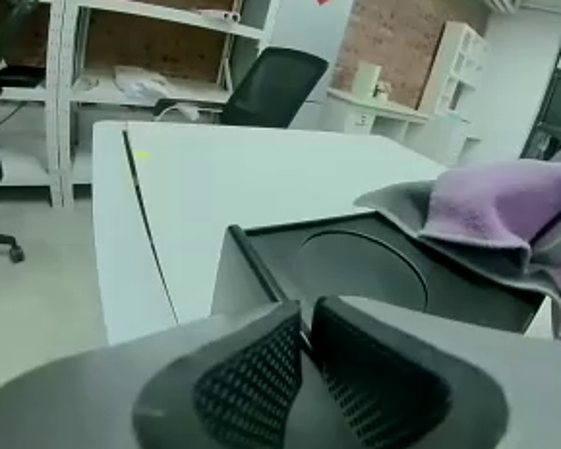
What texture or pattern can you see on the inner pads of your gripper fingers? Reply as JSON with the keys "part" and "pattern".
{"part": "gripper finger pads", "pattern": "grid-like mesh"}
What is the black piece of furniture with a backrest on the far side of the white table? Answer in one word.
Chair
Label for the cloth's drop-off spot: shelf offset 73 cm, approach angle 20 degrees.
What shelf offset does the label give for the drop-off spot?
The label gives a shelf offset of 73 cm.
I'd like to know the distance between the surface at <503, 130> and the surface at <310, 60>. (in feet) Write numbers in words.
Thirteen feet.
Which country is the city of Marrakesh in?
Morocco
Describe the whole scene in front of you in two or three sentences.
A long white table stands in a workspace with white shelving, a dark office chair and brick-patterned walls behind it. On the table is a dark, flat object with a circular outline, and a purple and grey cloth is draped over part of it. Two dark gripper fingers are in the foreground.
